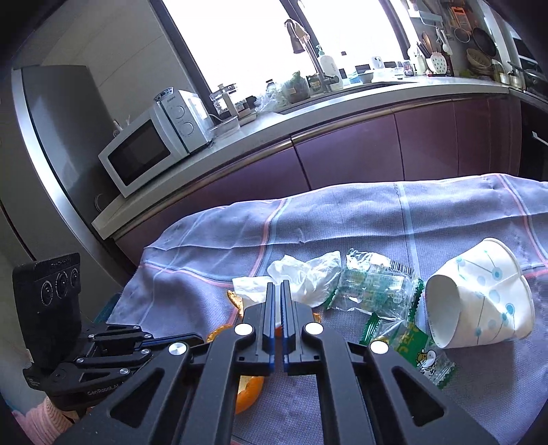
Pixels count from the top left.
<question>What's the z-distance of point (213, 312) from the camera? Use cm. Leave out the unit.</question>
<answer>20.4</answer>
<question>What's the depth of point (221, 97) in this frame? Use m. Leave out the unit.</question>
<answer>0.780</answer>
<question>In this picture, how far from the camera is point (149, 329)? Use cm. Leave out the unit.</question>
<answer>22.3</answer>
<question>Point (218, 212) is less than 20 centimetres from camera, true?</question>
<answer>no</answer>
